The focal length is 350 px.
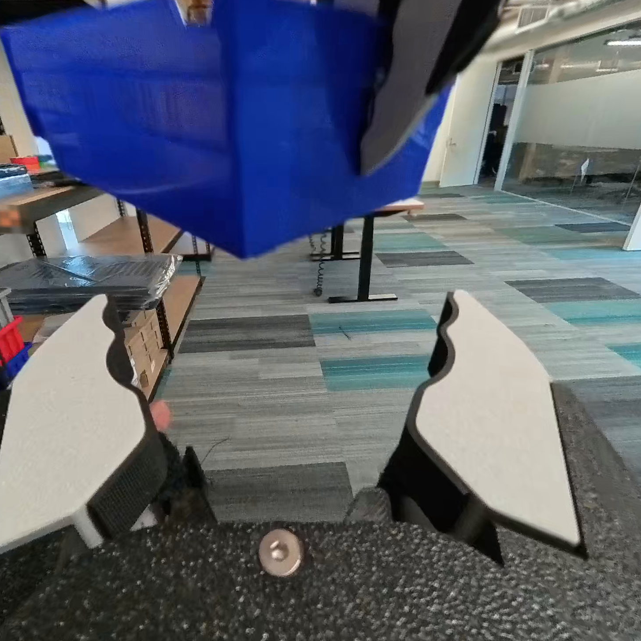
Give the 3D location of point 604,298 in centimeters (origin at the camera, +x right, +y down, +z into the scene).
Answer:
(221.5, -20.3, 314.3)

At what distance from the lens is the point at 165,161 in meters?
0.168

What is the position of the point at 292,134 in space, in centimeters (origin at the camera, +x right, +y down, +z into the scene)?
(-1.5, -8.5, 15.7)

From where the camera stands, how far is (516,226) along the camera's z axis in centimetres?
515.0

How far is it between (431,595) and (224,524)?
0.029 meters

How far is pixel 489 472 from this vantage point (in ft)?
0.225

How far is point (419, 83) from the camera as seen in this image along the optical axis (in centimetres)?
16.5

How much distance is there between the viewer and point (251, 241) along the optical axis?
170 millimetres

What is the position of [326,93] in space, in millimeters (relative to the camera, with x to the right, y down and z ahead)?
(1, -105, 159)

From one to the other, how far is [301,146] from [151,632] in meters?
0.172

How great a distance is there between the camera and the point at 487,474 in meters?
0.068

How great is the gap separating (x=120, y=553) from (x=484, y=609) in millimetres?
48

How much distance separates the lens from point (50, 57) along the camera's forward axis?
190mm

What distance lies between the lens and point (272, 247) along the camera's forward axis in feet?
0.610

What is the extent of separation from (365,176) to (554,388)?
0.170m

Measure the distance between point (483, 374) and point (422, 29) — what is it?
0.503ft

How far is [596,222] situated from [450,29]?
6.513 m

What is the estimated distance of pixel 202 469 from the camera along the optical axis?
59.09 inches
